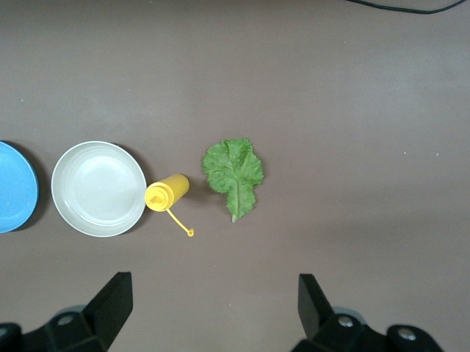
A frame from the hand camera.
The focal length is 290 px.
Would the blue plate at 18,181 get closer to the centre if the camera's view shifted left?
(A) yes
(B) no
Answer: A
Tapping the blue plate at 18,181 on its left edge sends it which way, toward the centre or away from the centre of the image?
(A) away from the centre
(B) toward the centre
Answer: B
